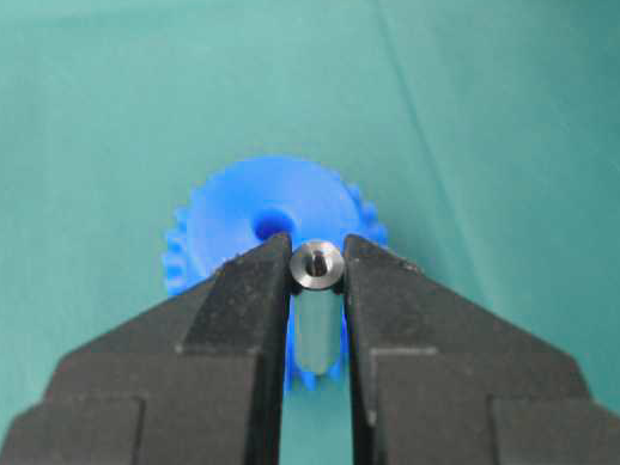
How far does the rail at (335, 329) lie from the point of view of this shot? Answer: No rail in view, so I can't say.
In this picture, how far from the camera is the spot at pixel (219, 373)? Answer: Roughly 0.087 m.
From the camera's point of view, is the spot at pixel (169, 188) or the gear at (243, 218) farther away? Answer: It would be the spot at pixel (169, 188).
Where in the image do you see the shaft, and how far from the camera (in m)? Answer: (317, 265), 0.150 m
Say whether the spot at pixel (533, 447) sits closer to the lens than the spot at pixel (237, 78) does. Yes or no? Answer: Yes
